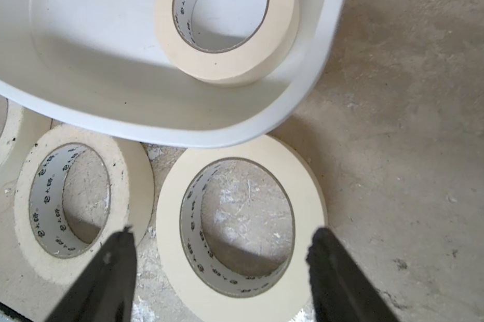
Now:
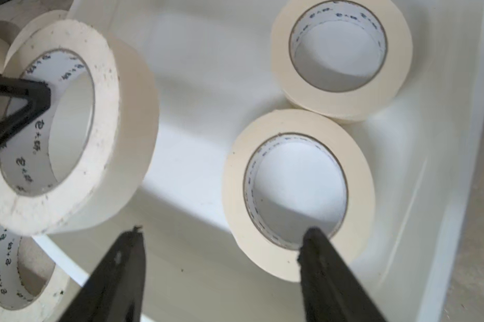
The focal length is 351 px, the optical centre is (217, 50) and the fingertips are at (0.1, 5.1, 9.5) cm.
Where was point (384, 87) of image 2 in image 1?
out of view
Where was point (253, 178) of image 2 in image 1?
[188, 11]
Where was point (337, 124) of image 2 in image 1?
out of view
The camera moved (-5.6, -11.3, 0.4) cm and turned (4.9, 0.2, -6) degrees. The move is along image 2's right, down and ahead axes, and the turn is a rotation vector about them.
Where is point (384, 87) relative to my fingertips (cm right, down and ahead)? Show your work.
Match in image 1: out of view, so can't triangulate
Depth: about 27.7 cm
Right of the camera: about 13.2 cm
Down from the camera: about 2.7 cm
Offset = (right, down, depth) - fingertips = (13.2, 2.7, 27.7) - (0.1, 5.1, 9.5) = (13.1, -2.4, 18.2) cm
Is that point where the fingertips would close? no
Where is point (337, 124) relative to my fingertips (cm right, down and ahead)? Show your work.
Match in image 1: out of view, so can't triangulate
Depth: about 27.9 cm
Right of the camera: about 9.5 cm
Down from the camera: about 5.5 cm
Offset = (right, down, depth) - fingertips = (9.5, 5.5, 27.9) - (0.1, 5.1, 9.5) = (9.4, 0.4, 18.4) cm
Is that point where the fingertips would close? no
